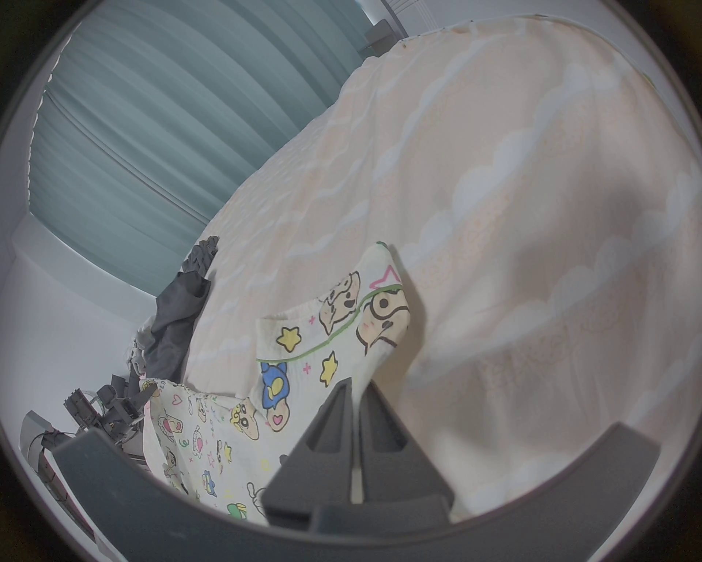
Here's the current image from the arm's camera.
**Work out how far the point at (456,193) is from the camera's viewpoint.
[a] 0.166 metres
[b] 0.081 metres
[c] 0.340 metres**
[b] 0.081 metres

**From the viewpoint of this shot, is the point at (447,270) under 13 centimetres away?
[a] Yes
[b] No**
[a] Yes

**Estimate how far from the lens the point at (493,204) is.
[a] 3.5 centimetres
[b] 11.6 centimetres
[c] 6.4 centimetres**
[c] 6.4 centimetres

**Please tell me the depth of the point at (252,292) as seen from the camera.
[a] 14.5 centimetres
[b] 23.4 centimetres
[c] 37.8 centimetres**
[b] 23.4 centimetres

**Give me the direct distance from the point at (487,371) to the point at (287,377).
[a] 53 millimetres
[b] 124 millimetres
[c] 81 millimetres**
[b] 124 millimetres

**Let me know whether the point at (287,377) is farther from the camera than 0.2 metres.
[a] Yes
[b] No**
[b] No

